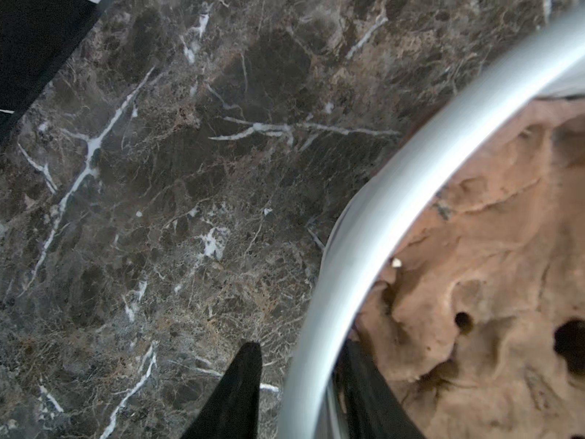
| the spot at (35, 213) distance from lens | 11.2 inches |
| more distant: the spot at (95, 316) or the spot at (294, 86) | the spot at (95, 316) |
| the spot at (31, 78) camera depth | 10.9 inches |
